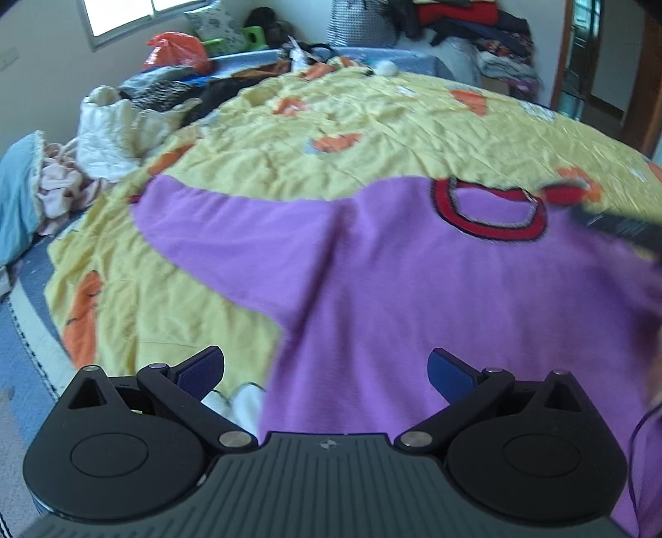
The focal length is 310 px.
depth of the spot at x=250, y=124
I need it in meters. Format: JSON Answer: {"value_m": 0.536}
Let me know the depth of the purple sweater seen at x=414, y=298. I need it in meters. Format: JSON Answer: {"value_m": 0.283}
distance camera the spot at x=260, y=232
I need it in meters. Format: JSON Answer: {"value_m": 0.350}
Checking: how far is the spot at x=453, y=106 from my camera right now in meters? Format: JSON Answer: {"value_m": 0.545}
